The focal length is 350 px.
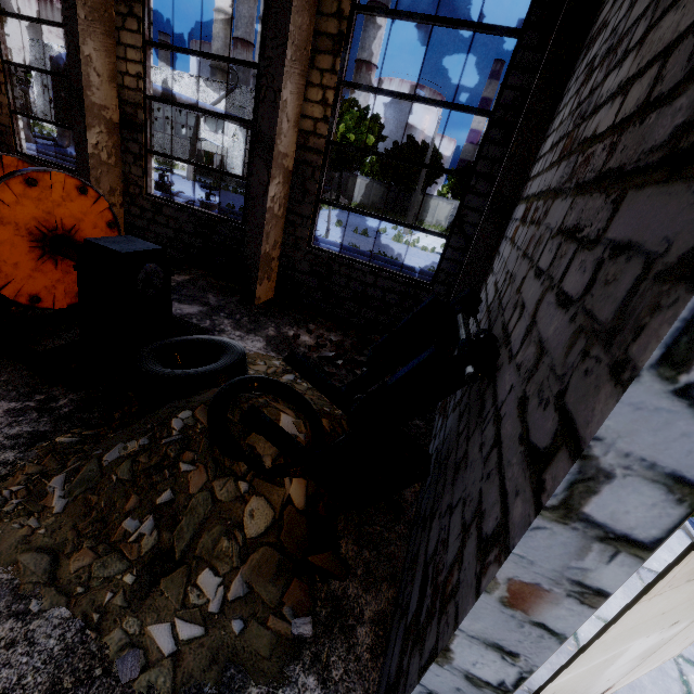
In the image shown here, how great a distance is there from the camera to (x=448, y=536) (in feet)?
6.61

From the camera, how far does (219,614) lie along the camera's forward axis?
2.51 meters

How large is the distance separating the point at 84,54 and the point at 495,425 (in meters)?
10.2

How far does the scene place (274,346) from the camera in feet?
21.3

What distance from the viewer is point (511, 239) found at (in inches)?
173

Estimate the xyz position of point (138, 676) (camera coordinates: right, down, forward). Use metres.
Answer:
(-1.28, 2.01, 2.12)

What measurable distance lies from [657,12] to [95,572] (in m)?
4.94

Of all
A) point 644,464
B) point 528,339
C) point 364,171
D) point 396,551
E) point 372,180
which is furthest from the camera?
point 364,171

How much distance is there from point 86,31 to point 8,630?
9.86 metres

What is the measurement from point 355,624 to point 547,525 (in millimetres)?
2319

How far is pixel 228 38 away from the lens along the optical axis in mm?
47438

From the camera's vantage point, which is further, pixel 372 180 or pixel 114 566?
pixel 372 180

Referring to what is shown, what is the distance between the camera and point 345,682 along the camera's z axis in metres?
2.35

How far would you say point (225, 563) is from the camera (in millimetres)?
2711

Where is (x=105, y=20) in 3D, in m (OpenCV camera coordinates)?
(-4.98, -6.75, 7.17)

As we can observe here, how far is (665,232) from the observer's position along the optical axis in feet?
3.17

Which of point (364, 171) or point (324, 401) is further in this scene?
point (364, 171)

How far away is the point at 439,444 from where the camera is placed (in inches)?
150

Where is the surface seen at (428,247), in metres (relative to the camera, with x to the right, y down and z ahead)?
(6.21, -7.52, 26.31)

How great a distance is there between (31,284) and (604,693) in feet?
24.1

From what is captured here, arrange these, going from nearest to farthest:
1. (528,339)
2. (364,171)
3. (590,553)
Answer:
(590,553) → (528,339) → (364,171)

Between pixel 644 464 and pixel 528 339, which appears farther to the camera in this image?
pixel 528 339

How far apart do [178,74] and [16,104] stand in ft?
96.1
